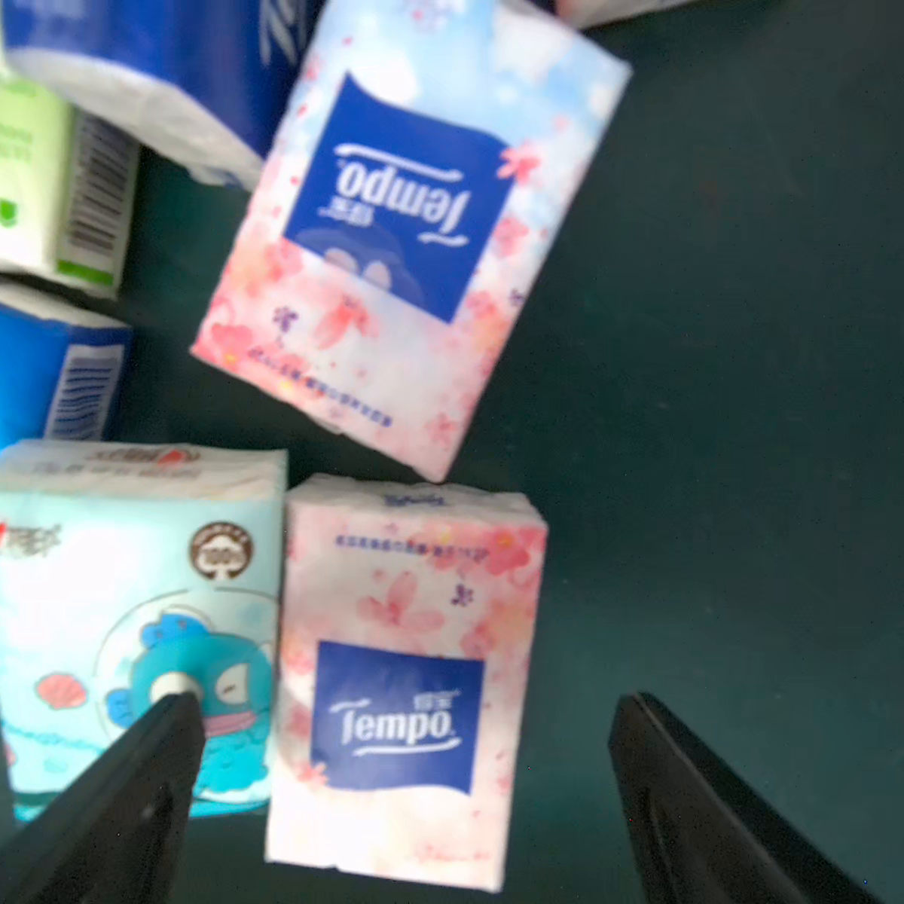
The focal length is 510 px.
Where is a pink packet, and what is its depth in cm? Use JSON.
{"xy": [407, 596], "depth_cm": 10.0}
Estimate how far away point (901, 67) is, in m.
0.11
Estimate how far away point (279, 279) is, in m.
0.09
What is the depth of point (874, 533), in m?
0.12
